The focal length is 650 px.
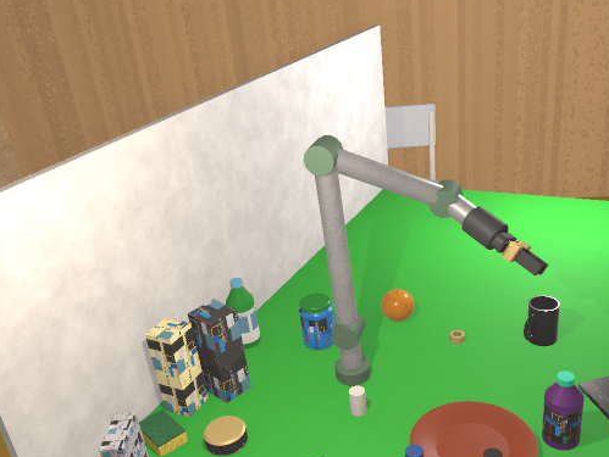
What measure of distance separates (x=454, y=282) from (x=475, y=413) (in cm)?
55.3

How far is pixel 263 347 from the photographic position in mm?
1591

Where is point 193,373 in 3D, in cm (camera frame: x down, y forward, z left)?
(30.9, 138.0, 23.6)

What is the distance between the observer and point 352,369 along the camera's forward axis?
55.52 inches

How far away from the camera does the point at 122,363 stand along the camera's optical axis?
52.20 inches

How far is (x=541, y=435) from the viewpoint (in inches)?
47.54

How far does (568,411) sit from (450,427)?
0.754ft

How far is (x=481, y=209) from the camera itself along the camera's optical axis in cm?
126.0

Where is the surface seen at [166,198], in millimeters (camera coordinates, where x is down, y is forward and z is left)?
(-64, 1397, 292)

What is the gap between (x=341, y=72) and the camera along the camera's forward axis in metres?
2.06

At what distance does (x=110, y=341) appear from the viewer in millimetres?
1291

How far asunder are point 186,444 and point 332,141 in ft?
2.21

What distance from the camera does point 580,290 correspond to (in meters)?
1.66

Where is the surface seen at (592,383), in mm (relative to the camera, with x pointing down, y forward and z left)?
(320, 1308, -595)

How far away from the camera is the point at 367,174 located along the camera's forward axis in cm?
124.8
